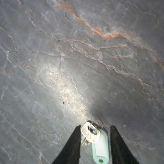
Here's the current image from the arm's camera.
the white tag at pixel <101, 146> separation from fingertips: 5 cm
